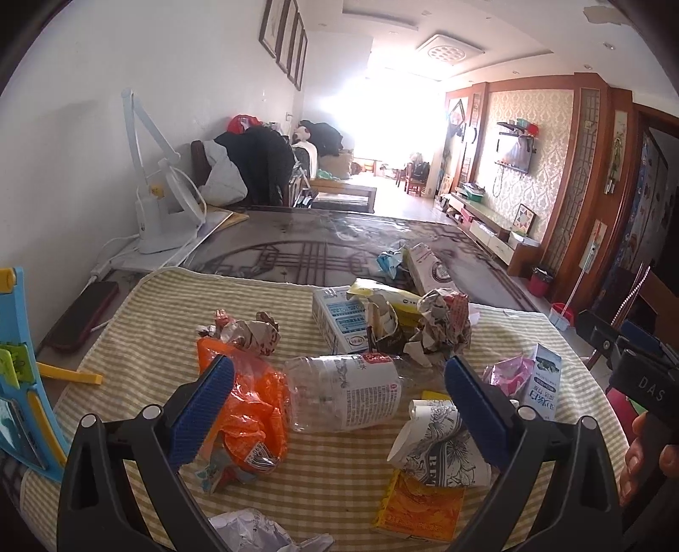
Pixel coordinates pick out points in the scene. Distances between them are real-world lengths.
Distance (the spot at (x=465, y=195), the spot at (x=331, y=73)): 2.57 m
estimated depth of the spot at (x=237, y=189): 0.69 m
the spot at (x=331, y=73) depth (from camera): 2.57 m
proximity winner the spot at (x=465, y=195) vs the spot at (x=433, y=471): The spot at (x=433, y=471)
the spot at (x=234, y=194) camera distance: 0.68 m
the spot at (x=391, y=260) distance from viewpoint: 0.44 m
